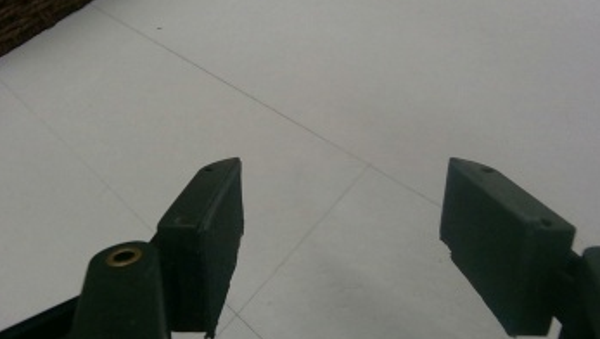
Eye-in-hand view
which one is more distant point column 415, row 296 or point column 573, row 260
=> Point column 415, row 296.
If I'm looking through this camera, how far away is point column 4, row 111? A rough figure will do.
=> Roughly 25 cm.
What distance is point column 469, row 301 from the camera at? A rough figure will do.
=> Roughly 14 cm.
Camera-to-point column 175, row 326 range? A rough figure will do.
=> Roughly 7 cm.
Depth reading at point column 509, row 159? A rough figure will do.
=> Roughly 18 cm.
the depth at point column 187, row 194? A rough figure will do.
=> Roughly 8 cm.
